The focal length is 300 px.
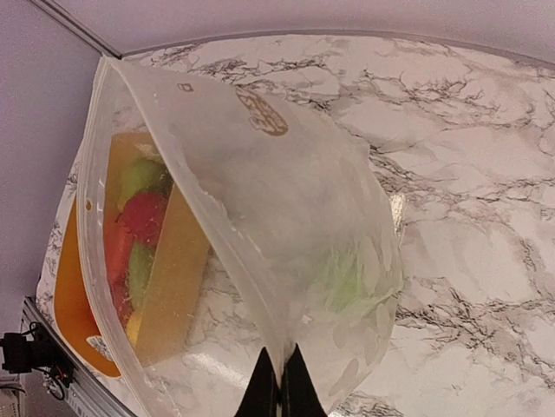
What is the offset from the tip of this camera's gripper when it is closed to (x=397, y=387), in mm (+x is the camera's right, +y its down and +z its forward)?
(141, 151, 179)

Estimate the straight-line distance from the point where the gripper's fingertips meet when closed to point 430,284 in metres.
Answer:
0.265

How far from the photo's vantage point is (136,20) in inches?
21.61

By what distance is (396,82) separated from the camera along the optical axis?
36.2 cm

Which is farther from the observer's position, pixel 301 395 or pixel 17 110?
pixel 17 110

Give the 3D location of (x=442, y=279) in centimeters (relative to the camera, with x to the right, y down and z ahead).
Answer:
(19.0, 8.0, 28.6)

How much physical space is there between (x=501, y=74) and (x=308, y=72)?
0.291 metres

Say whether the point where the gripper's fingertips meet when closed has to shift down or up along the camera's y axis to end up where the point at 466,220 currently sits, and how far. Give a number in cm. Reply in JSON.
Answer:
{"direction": "up", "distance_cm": 3.6}

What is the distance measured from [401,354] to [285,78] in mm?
409

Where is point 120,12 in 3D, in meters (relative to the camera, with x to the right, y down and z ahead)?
(-0.344, -0.443, 0.527)

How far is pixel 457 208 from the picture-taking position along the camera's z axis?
0.296 meters

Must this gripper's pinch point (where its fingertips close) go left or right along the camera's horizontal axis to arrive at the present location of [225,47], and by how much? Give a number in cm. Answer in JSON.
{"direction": "left", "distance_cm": 8.5}

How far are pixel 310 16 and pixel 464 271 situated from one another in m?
0.443

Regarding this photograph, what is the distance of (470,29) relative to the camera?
1.032ft

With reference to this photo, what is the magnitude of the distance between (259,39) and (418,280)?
1.510 feet

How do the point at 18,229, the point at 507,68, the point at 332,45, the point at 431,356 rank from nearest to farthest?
1. the point at 431,356
2. the point at 507,68
3. the point at 332,45
4. the point at 18,229

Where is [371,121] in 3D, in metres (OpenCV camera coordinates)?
(0.132, -0.110, 0.364)

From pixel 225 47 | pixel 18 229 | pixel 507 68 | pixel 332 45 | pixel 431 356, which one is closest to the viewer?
pixel 431 356

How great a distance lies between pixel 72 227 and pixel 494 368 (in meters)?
0.591

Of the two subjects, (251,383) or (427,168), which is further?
(427,168)

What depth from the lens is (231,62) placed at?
493 mm

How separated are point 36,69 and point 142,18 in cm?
30.8

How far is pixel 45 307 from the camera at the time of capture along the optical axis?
0.562 m

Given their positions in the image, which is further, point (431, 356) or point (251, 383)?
point (431, 356)

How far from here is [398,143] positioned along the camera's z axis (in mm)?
343

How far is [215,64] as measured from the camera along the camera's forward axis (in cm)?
50.8

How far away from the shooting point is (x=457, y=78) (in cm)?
32.8
